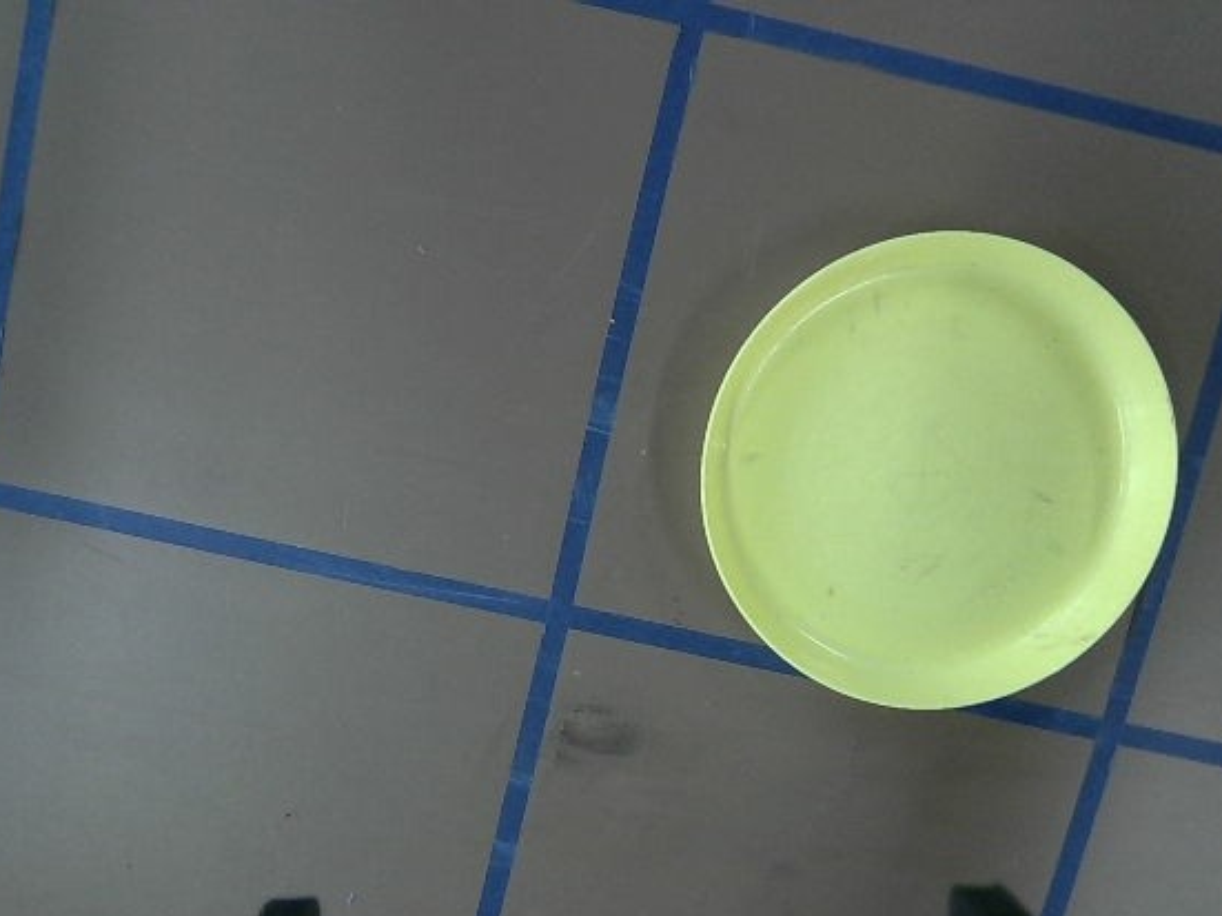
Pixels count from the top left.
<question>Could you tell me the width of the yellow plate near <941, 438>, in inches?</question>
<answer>7.3 in or so.</answer>
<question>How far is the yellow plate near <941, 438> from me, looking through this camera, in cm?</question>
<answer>It's about 40.6 cm away.</answer>
